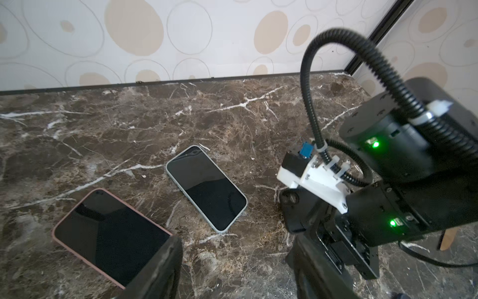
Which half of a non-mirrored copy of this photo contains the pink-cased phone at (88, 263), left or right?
Left.
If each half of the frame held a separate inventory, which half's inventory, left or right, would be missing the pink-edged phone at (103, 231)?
Right.
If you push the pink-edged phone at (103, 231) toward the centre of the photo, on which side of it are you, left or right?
Left.
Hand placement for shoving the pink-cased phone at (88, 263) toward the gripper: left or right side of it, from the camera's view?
Left.
